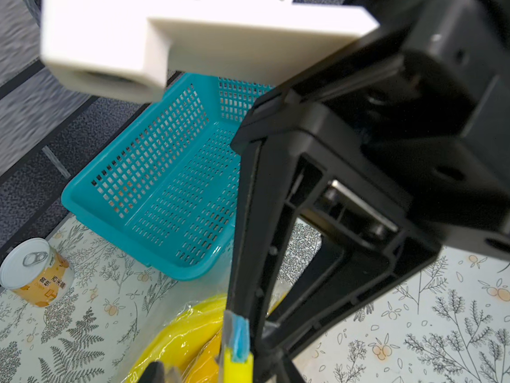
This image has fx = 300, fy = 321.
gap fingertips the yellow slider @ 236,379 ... 0.7 centimetres
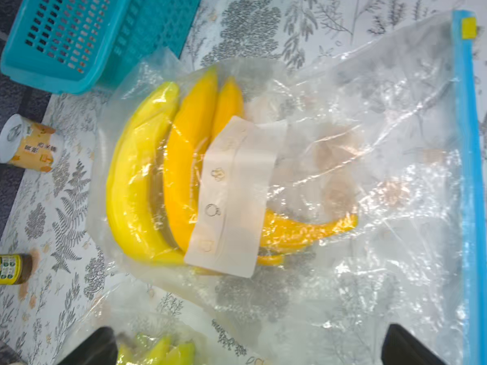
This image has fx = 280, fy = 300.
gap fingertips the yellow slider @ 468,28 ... 24.2 centimetres
